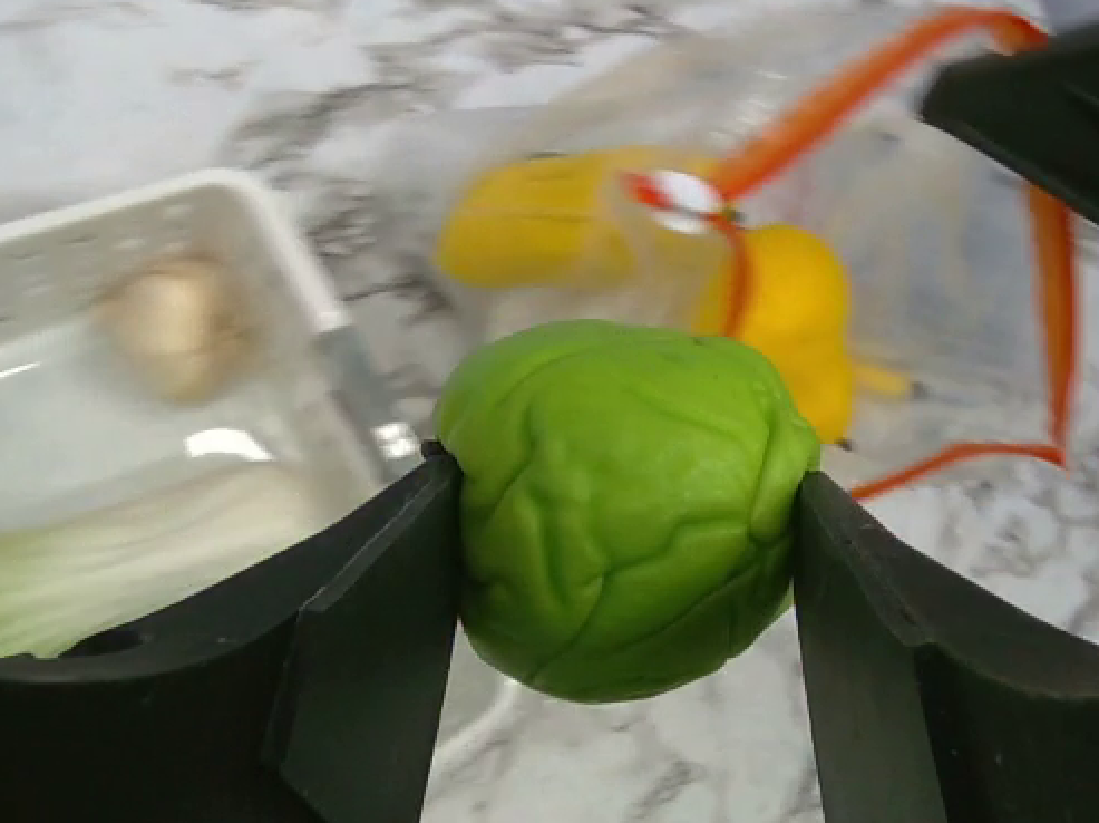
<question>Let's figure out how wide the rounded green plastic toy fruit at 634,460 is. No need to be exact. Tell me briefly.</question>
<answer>2 inches or so.</answer>
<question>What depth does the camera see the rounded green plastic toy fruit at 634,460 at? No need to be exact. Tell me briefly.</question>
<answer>5 inches, roughly.</answer>
